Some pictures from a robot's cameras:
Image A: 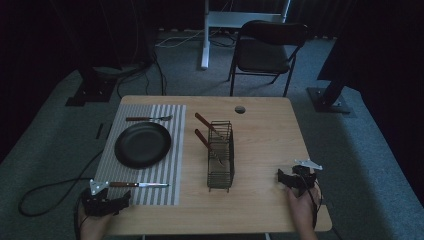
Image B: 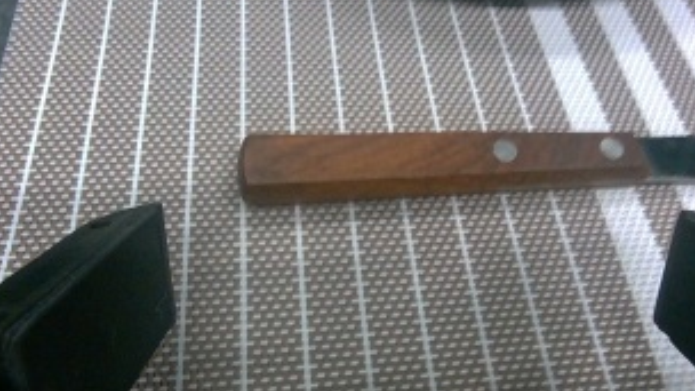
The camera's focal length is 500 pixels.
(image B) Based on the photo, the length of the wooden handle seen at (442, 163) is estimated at 4.0 inches.
